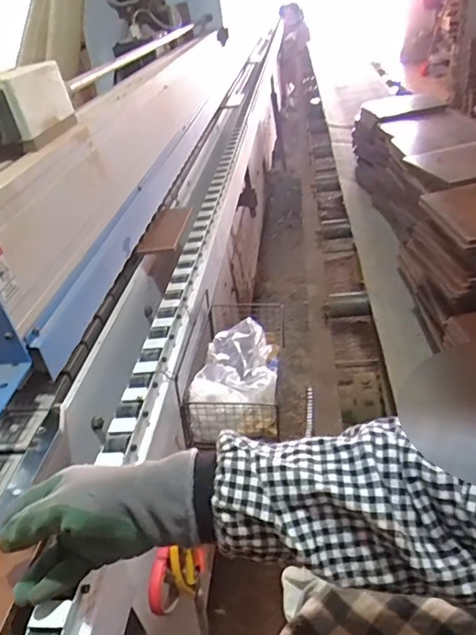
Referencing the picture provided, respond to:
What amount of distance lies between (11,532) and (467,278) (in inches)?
26.30

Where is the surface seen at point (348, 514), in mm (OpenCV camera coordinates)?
(75, 133, 337)

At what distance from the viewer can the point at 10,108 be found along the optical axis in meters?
0.638

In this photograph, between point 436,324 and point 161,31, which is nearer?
point 436,324

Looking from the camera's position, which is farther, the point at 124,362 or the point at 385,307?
the point at 385,307

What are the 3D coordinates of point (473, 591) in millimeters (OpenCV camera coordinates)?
(147, 172, 313)

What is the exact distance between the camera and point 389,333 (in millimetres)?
1012

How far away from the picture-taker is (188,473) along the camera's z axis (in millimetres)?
366

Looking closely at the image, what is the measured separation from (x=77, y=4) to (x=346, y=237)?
1259 millimetres

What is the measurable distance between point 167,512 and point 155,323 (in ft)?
1.311

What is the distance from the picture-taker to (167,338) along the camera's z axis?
0.703 metres

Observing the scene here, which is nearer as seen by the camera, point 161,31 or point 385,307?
point 385,307

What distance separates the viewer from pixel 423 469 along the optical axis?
1.072 feet

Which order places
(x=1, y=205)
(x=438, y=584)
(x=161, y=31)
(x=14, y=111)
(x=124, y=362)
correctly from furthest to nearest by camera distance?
(x=161, y=31) > (x=124, y=362) > (x=14, y=111) > (x=1, y=205) > (x=438, y=584)

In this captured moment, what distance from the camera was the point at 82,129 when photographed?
0.743 m

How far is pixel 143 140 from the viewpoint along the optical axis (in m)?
1.043

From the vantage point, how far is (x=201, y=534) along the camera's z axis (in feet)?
1.182

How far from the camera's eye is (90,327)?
2.455 feet

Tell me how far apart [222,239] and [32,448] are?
2.063 ft

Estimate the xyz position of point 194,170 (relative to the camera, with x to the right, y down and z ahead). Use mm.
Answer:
(-123, -418, 1418)

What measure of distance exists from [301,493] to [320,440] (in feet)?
0.157

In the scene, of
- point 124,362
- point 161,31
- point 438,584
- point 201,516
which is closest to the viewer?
point 438,584

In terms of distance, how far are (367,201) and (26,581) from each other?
1.575 m
